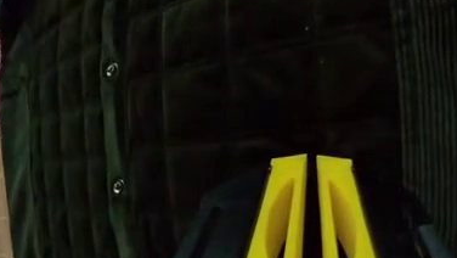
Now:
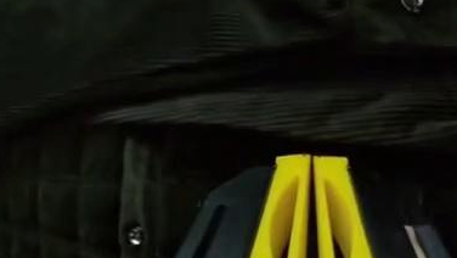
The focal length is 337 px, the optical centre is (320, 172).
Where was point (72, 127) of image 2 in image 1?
out of view
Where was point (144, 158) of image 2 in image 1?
out of view
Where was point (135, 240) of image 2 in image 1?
out of view
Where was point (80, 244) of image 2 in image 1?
[84, 1]
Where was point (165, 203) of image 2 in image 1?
out of view
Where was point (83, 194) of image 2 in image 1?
out of view
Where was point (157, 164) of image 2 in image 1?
out of view
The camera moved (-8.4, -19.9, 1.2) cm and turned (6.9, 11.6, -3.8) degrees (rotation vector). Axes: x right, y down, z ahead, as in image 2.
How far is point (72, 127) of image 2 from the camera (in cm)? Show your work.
Match in image 1: out of view, so can't triangulate
Depth by eye ≈ 20.9 cm
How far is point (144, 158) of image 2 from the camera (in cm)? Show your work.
Match in image 1: out of view, so can't triangulate
Depth by eye ≈ 19.0 cm
